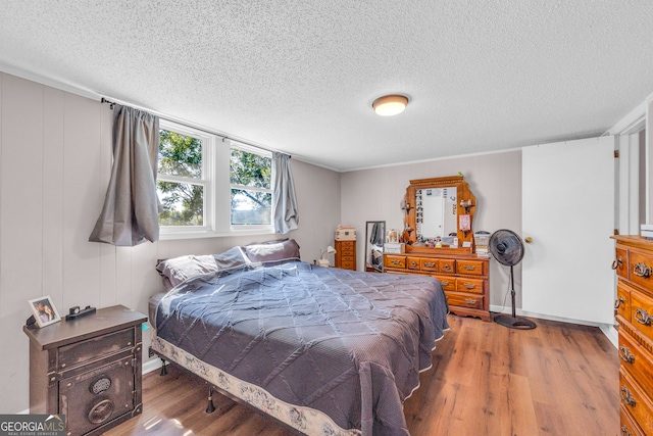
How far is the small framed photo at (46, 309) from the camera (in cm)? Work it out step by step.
Edge pixels: (39, 297), (49, 324)
Actual size ≈ 19.3 cm
Apparent size = √((49 − 39)² + (324 − 297)²) = 29 px
Focal length ≈ 260 px
Depth = focal length × actual size / apparent size = 260 × 19.3 / 29 = 173.0 cm
